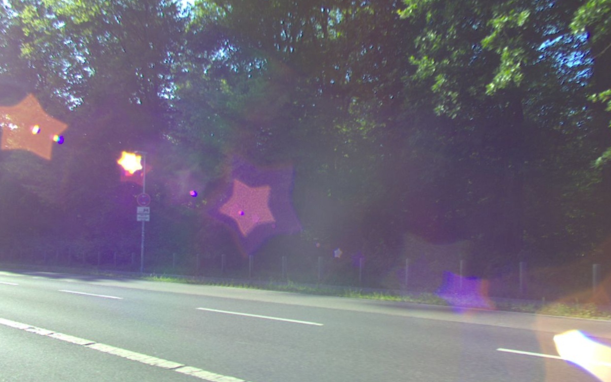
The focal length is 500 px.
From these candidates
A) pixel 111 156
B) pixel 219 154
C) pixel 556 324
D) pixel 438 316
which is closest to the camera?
pixel 556 324

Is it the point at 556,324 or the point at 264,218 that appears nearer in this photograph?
the point at 556,324

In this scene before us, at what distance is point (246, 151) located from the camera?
19330mm

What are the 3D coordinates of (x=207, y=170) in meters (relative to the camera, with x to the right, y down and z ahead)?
(-4.18, -0.84, 21.48)

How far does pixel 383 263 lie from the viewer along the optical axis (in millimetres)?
17360

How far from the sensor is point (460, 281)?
50.8 ft

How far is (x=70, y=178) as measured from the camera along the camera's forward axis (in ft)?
88.2

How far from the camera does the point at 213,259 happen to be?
2314cm

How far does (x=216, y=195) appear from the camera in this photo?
23.3 meters

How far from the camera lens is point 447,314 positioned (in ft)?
30.3

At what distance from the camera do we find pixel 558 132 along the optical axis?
1839 centimetres

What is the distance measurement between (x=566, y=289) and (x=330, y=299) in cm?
654

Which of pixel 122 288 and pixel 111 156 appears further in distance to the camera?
pixel 111 156

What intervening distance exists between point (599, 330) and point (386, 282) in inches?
352

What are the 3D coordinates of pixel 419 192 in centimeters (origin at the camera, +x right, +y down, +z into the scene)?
(373, 5, 1677)

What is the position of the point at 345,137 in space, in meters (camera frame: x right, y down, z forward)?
(2.05, -2.66, 26.29)

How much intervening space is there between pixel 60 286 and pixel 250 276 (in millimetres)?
7390

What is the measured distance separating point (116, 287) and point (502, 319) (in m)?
11.5

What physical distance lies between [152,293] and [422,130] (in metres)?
10.4

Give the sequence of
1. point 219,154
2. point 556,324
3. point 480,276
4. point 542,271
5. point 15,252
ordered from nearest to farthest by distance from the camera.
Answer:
point 556,324 < point 542,271 < point 480,276 < point 219,154 < point 15,252

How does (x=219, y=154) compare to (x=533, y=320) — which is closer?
(x=533, y=320)

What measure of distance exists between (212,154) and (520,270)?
12.7m

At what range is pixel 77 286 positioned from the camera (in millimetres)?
16009
